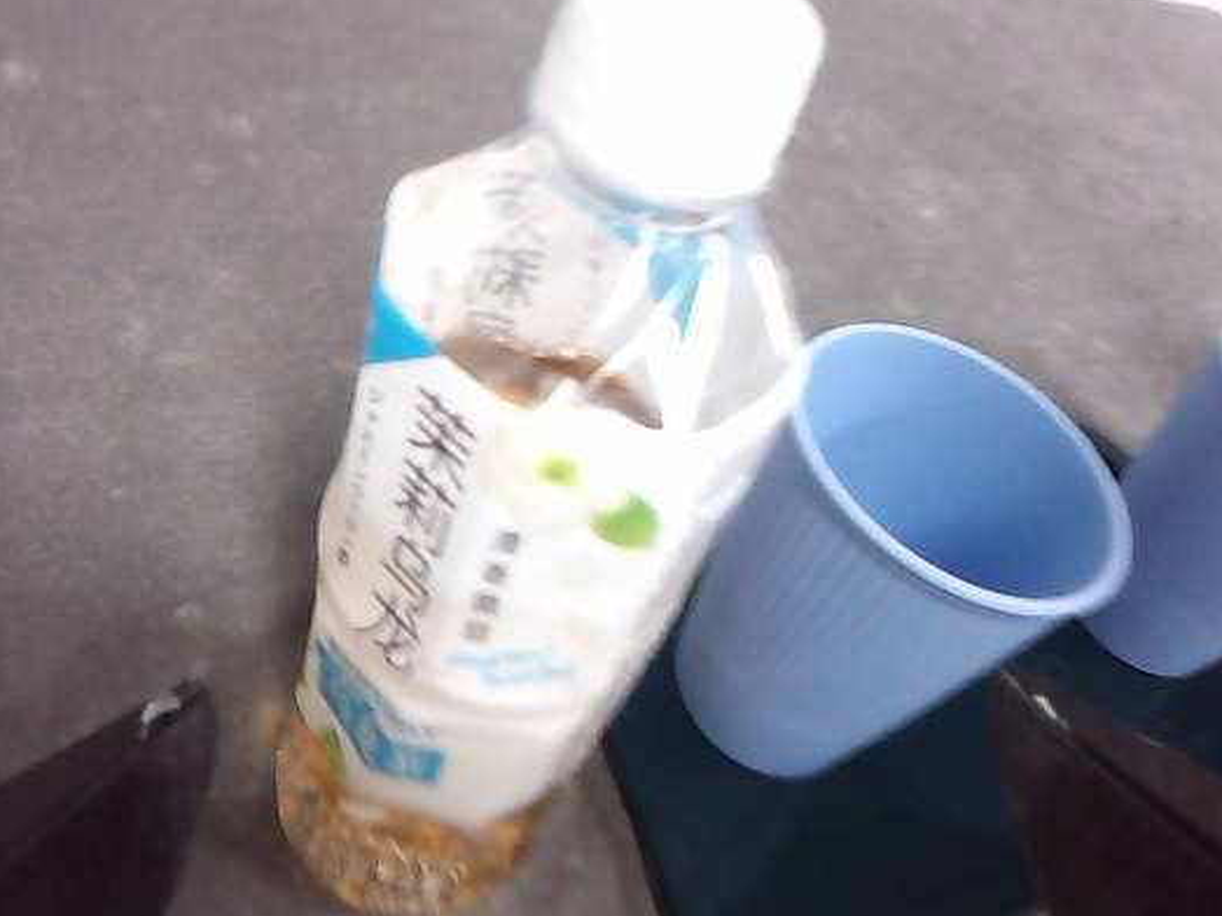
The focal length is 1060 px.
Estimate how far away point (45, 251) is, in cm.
35.5
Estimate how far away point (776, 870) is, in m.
0.28
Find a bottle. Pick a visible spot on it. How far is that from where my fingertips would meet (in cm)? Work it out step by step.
Where the fingertips would meet: pixel (615, 704), depth ~ 12.3 cm
Bottle: pixel (580, 377), depth ~ 13.3 cm
Ahead = object depth - fingertip depth = 13.3 - 12.3 = 1.0 cm
Right of the fingertips ~ -0.4 cm
Down from the fingertips ~ -3.9 cm
Distance = sqrt(ahead**2 + right**2 + down**2) = sqrt(1.0**2 + (-0.4)**2 + (-3.9)**2) = 4.0 cm
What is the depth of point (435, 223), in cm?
13.2
